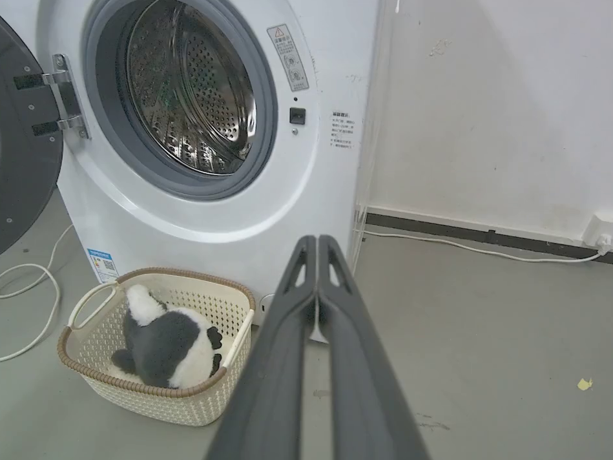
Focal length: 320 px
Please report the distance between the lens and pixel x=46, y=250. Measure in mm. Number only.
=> 947
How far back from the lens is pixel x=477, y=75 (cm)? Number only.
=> 78
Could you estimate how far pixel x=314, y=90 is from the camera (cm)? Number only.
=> 41
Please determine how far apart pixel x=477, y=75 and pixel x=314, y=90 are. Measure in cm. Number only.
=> 60
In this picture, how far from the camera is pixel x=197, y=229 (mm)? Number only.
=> 604
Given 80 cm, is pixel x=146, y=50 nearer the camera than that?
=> yep
